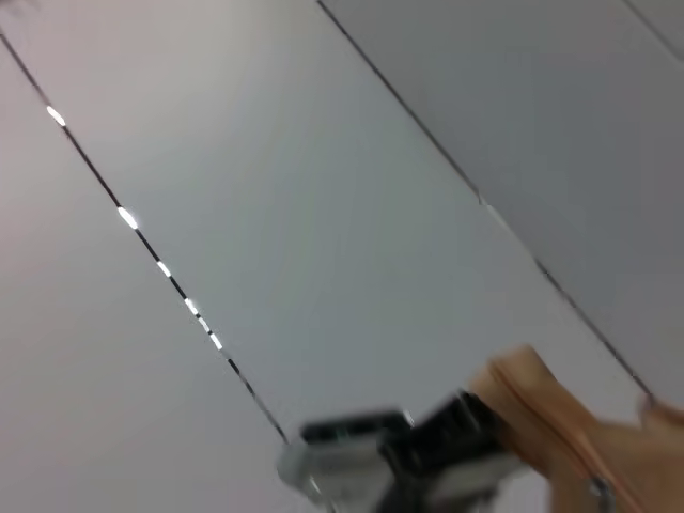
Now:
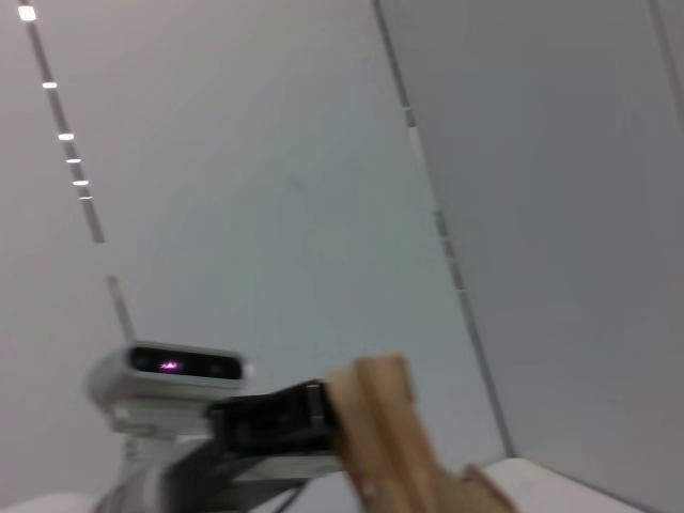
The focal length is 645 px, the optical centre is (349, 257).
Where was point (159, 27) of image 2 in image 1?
[236, 173]
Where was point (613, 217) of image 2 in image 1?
out of view
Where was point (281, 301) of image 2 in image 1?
[417, 367]
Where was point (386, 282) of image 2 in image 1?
[507, 317]
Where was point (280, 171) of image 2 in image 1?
[374, 252]
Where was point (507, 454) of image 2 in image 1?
out of view
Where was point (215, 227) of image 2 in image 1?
[335, 321]
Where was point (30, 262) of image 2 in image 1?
[195, 404]
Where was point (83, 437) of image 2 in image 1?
out of view
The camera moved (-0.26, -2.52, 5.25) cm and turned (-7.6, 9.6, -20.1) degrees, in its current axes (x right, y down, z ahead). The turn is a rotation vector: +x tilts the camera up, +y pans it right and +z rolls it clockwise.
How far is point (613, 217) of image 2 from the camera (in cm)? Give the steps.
In image 1: out of view, so can't triangulate
Depth ≈ 58.1 cm
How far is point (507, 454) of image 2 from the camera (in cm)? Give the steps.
In image 1: out of view, so can't triangulate
Depth ≈ 86.8 cm
